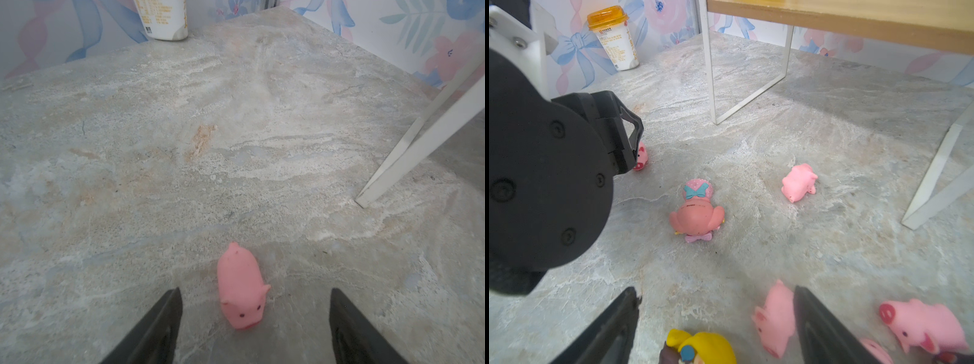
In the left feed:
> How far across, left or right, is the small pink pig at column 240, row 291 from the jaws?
9 millimetres to the left
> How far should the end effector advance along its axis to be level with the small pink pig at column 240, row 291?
About 27 millimetres
